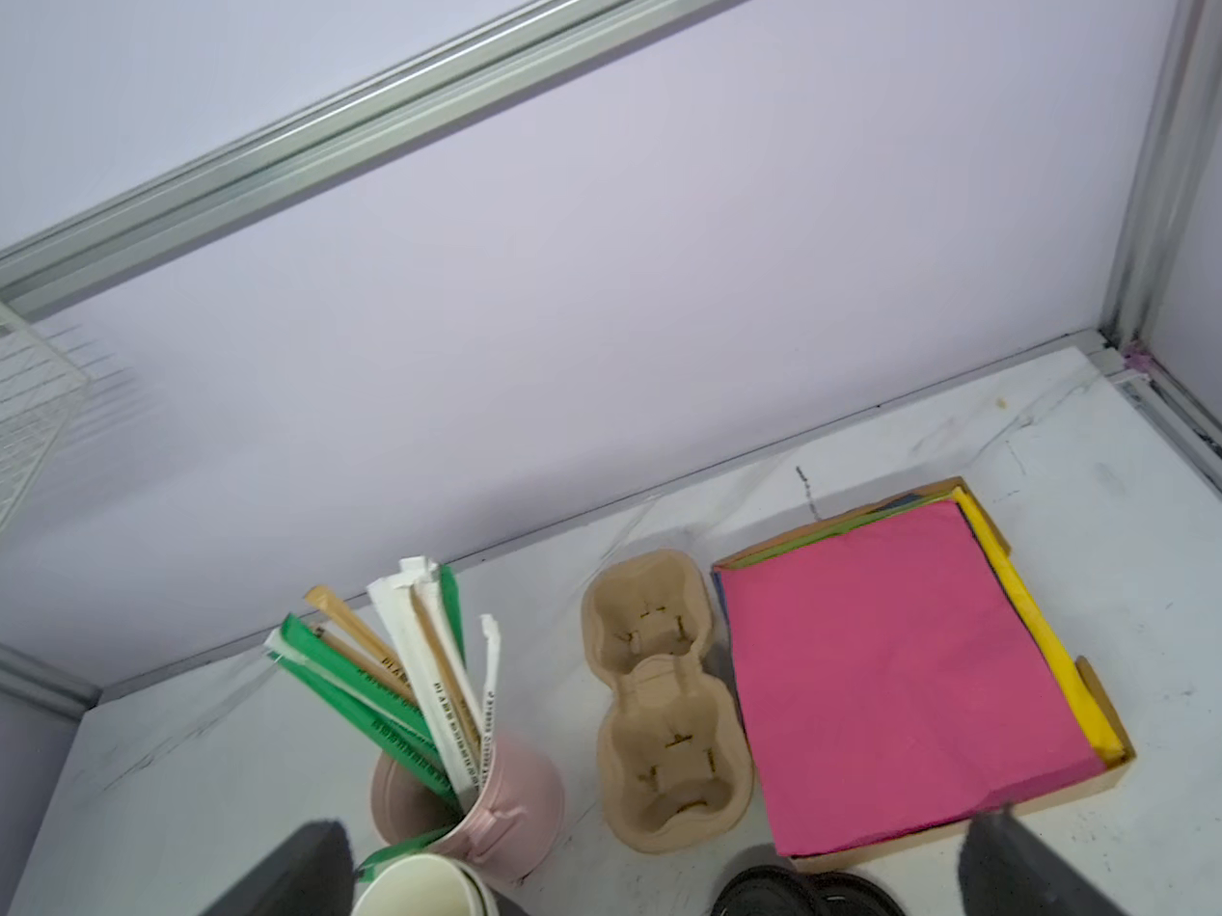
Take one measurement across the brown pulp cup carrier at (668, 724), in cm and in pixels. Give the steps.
True size ≈ 21.1 cm
Opposite edges: (644, 554), (686, 847)
Size in pixels = sqrt((686 - 644)^2 + (847 - 554)^2) = 296 px
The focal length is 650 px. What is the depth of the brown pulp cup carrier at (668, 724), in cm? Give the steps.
Distance = focal length * true size / size in pixels = 650 * 21.1 / 296 = 46.3 cm
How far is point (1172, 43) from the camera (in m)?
0.455
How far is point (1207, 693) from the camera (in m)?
0.420
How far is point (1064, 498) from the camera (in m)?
0.524
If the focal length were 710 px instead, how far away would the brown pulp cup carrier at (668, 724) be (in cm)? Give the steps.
Distance = focal length * true size / size in pixels = 710 * 21.1 / 296 = 50.6 cm
